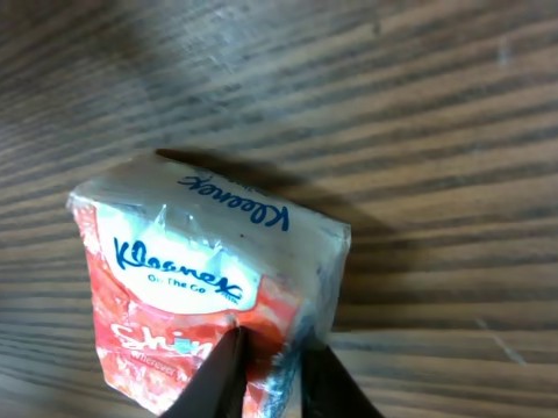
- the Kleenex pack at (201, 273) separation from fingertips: 3 centimeters.
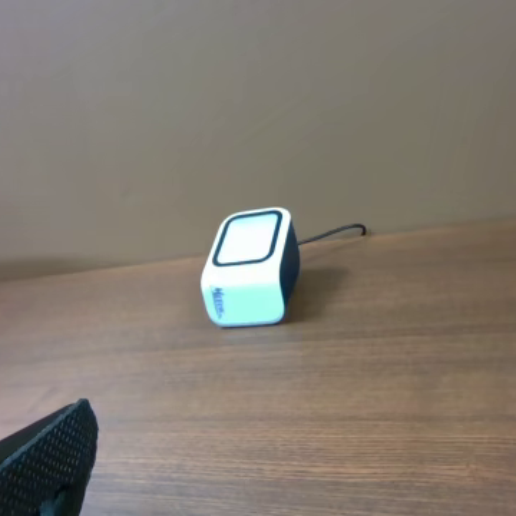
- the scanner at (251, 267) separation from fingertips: 39 centimeters.
